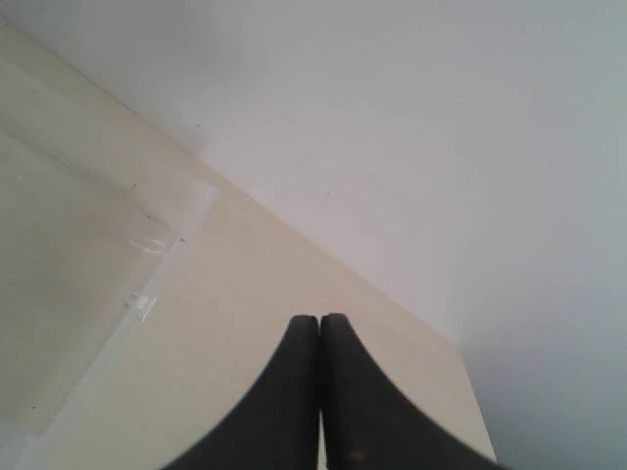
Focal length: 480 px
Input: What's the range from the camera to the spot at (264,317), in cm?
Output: About 51.0 centimeters.
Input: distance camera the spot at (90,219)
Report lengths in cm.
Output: About 45.0 centimeters.
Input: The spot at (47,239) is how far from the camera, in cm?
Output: About 39.9 centimeters.
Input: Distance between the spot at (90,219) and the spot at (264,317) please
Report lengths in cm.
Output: About 19.6 centimeters.
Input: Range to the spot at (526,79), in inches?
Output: About 22.6 inches.
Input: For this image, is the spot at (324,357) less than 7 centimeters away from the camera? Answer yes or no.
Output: No.
